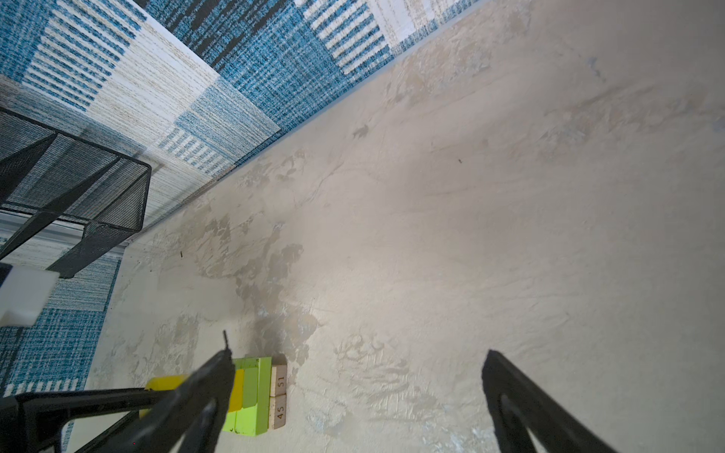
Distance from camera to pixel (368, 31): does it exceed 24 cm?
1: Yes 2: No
1
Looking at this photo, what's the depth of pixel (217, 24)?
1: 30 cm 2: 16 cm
1
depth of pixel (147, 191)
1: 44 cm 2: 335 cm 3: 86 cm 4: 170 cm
1
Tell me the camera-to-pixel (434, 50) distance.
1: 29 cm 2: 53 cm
1
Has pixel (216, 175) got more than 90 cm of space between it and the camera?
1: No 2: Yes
1
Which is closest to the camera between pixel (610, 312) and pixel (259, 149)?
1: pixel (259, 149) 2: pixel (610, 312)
2
